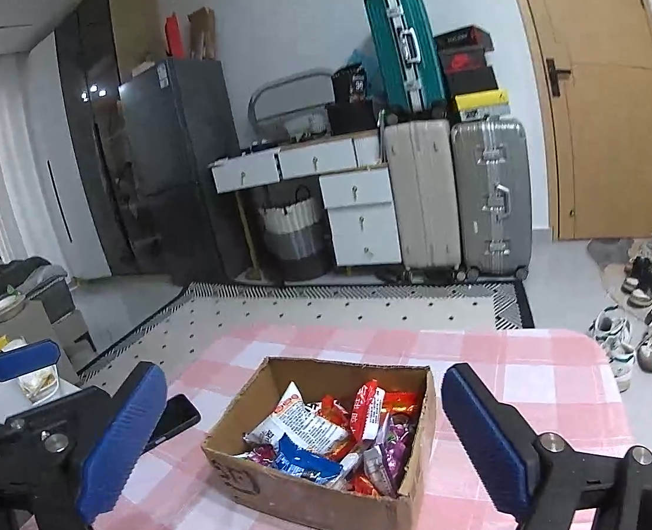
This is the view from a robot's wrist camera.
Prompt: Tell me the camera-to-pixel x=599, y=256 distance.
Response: 1.58 meters

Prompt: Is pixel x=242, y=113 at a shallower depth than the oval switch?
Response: I can't find the oval switch in this picture.

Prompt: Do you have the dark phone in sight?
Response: Yes

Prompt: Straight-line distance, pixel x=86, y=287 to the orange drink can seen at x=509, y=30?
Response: I don't see an orange drink can.

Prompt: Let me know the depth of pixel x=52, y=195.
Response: 2.64 meters

